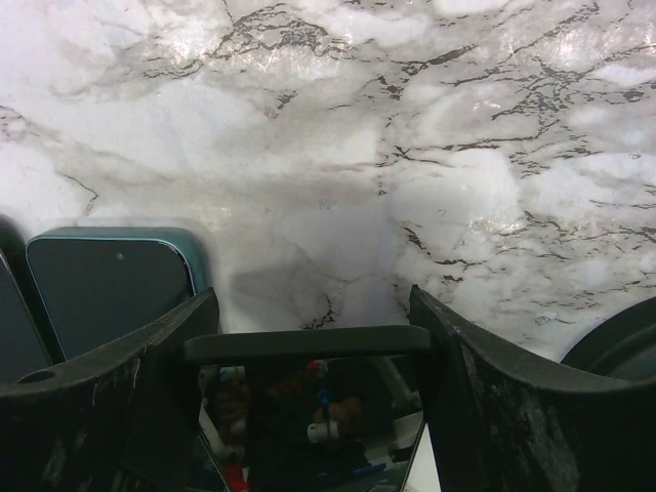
Using depth, how far is the surface at (243,241) from the teal-framed phone at (104,282)? Answer in a sentence.
As the crow flies, the surface at (243,241) to the teal-framed phone at (104,282) is 5.7 centimetres.
If I'm looking through this camera, how far away is the surface at (311,243)? Answer in a sentence.
From where the picture was taken, the surface at (311,243) is about 14.8 centimetres away.
How far away does the glossy black slab phone at (309,415) sit from the point where this was shot? Answer in a sentence.
From the viewpoint of this photo, the glossy black slab phone at (309,415) is 11.1 centimetres away.
Please report the distance between the lens and the surface at (278,462). Answer in a sentence.
The range from the camera to the surface at (278,462) is 12.0 centimetres.
Which of the surface at (546,51) and the teal-framed phone at (104,282) is the camera farther from? Answer in a sentence.
Depth comparison of the surface at (546,51) and the teal-framed phone at (104,282): the farther is the teal-framed phone at (104,282).
Range to the surface at (243,241)? Answer in a sentence.
The camera is separated from the surface at (243,241) by 15.2 centimetres.
